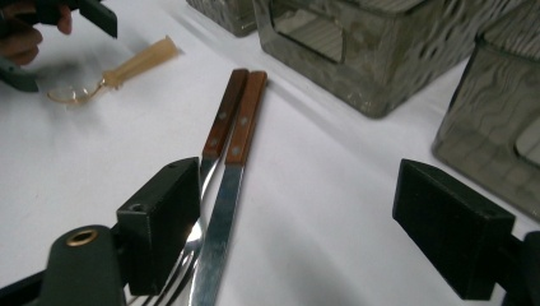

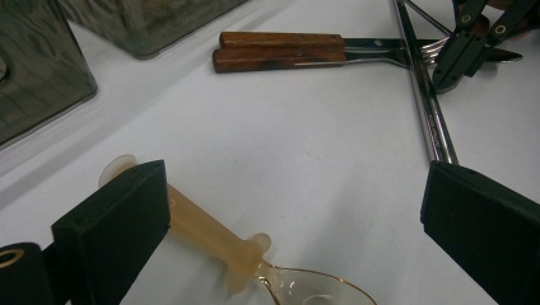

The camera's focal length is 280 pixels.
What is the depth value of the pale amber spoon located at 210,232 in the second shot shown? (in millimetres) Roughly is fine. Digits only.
119

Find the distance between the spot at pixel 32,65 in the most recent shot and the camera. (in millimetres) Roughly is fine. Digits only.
134

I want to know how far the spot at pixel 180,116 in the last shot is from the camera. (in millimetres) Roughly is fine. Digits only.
168

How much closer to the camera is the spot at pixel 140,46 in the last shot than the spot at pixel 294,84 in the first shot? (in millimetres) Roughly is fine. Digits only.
53

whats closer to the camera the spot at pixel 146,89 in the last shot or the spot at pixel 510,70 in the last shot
spot at pixel 146,89 in the last shot

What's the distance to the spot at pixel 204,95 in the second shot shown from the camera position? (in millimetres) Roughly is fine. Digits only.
180

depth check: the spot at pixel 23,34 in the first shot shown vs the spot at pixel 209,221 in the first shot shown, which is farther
spot at pixel 23,34 in the first shot shown

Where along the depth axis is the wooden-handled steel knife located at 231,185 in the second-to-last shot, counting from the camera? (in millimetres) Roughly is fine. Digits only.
177

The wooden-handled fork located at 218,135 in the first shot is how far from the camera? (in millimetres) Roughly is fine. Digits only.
200

